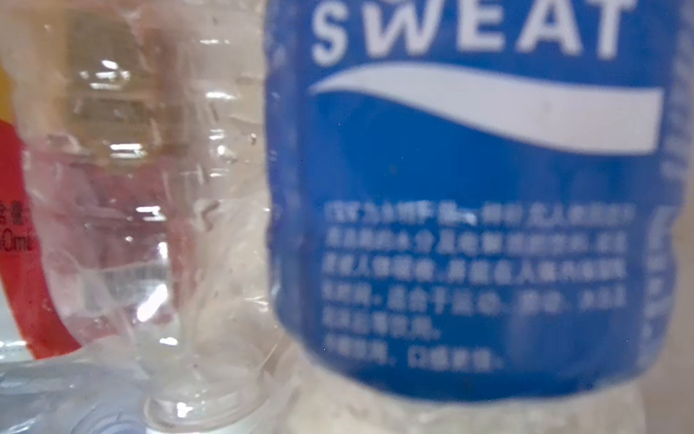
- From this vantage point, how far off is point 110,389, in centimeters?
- 14.1 cm.
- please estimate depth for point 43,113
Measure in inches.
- 4.1 in.
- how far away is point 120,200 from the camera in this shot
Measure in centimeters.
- 10.4 cm.
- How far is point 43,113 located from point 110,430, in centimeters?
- 8.2 cm.
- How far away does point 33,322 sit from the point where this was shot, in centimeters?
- 12.2 cm.
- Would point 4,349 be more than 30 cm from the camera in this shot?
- Nope.
